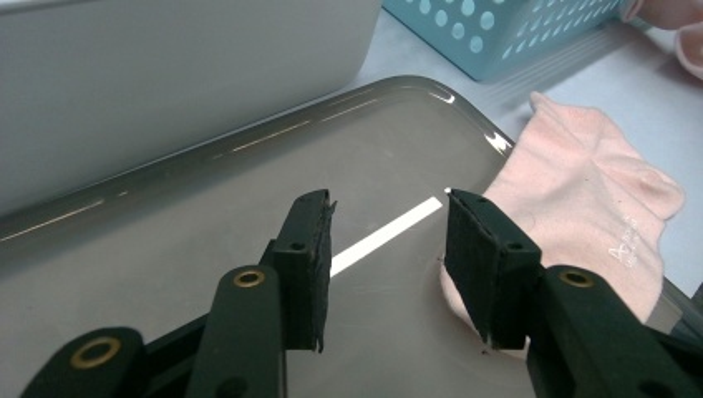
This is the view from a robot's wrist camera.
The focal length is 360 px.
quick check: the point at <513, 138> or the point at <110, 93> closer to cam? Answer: The point at <110, 93>.
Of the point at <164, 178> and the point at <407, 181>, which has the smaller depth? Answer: The point at <164, 178>.
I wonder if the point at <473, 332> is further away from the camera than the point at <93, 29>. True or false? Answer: True.
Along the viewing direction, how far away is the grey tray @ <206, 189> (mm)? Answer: 152 millimeters.
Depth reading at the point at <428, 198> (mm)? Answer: 171 millimeters.
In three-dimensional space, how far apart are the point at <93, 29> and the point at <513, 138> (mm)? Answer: 198 millimeters.
